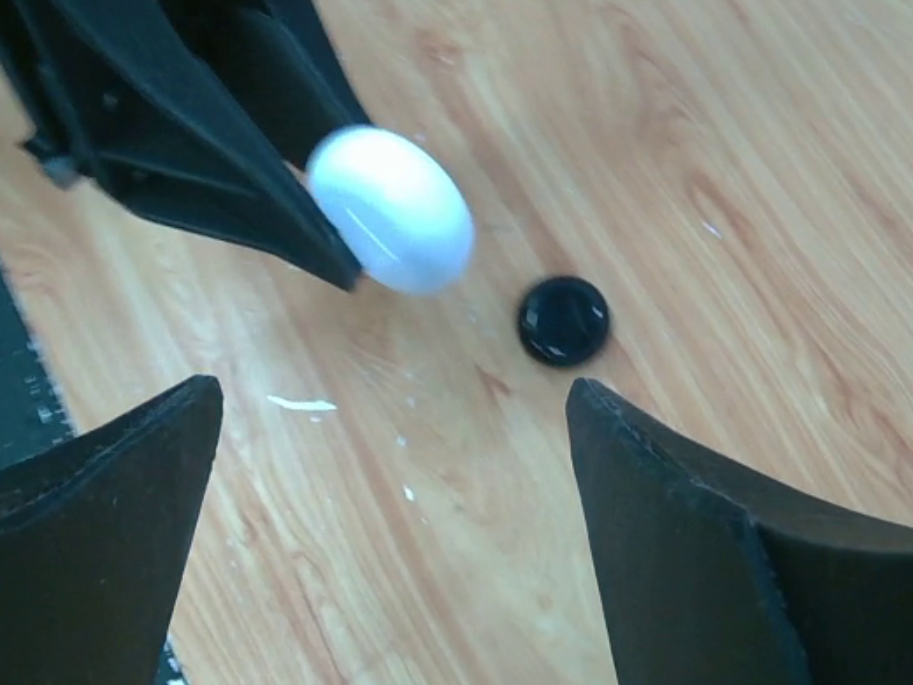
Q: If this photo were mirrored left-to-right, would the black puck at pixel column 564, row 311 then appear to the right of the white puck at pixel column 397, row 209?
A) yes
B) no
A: B
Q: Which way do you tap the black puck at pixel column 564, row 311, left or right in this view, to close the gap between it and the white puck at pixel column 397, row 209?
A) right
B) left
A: B
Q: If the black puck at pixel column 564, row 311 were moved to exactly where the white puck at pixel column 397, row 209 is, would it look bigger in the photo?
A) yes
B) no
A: A
